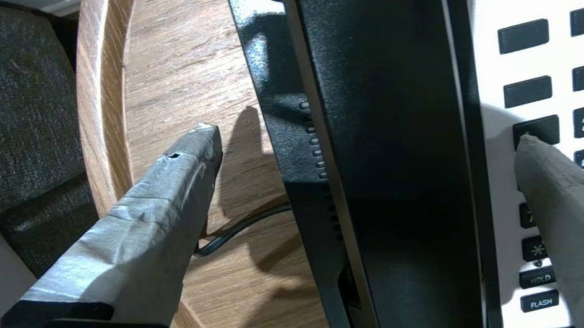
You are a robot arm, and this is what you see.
Q1. Which is farther from the spot the photo was taken from, the surface at column 101, row 282 or the surface at column 269, row 57?
A1. The surface at column 269, row 57.

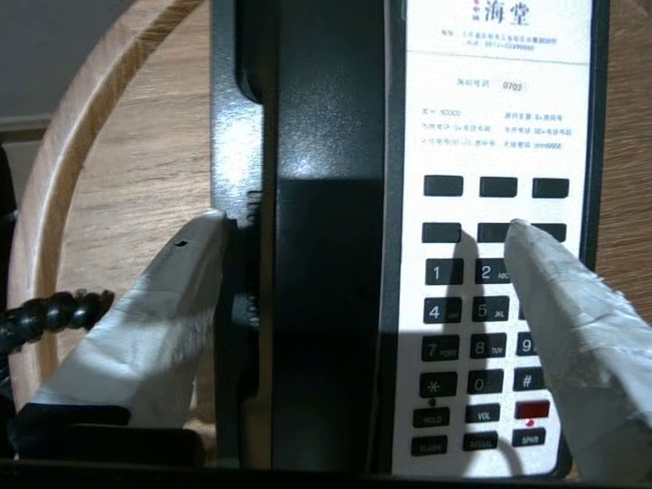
Q2. Which is farther from the spot the photo was taken from, the surface at column 639, row 290 or the keys at column 481, row 312?
A2. The surface at column 639, row 290.

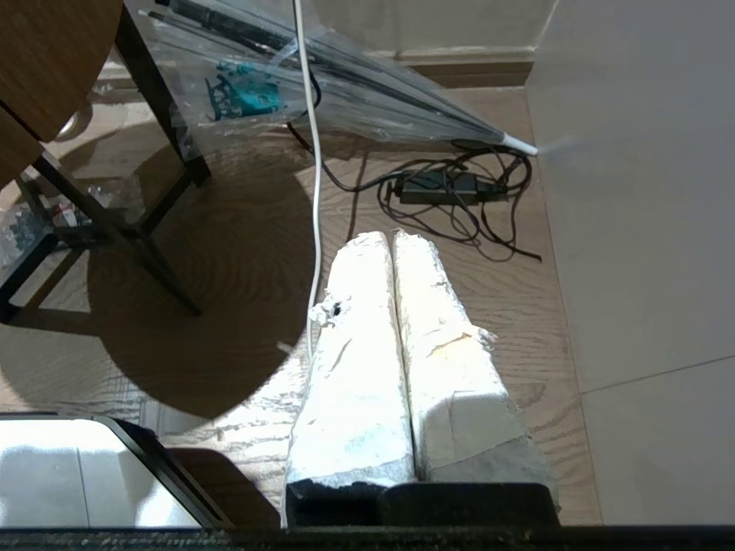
Q3. Which is farther from the spot the photo was taken from, the surface at column 399, row 82 or the surface at column 133, row 482?
A3. The surface at column 399, row 82.

